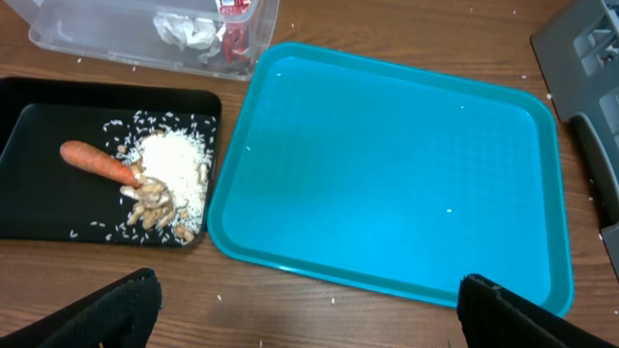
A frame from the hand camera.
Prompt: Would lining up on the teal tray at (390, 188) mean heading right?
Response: Yep.

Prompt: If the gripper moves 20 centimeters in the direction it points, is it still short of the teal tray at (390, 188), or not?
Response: Yep.

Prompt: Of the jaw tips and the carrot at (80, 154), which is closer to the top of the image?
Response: The carrot at (80, 154).

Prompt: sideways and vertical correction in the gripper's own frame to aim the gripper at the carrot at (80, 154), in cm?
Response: Left 25.3 centimeters and down 5.8 centimeters.

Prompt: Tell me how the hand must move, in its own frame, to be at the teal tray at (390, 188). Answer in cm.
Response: Right 9.7 centimeters, down 11.2 centimeters and forward 26.6 centimeters.

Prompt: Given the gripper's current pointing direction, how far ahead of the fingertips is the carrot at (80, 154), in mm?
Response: 246 millimeters.

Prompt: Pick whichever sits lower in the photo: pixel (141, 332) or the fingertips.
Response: Pixel (141, 332).

